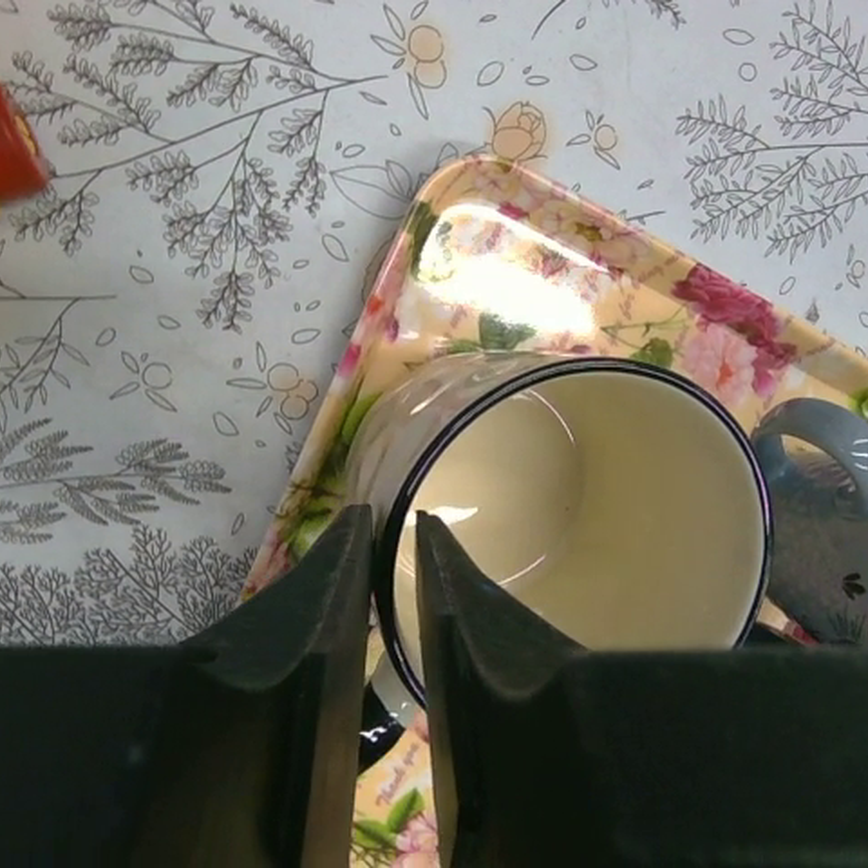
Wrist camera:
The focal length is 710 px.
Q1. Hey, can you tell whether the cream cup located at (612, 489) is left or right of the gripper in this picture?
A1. Right

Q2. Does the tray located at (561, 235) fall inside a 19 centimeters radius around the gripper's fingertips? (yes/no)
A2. Yes

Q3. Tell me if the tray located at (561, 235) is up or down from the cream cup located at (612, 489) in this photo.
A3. Up

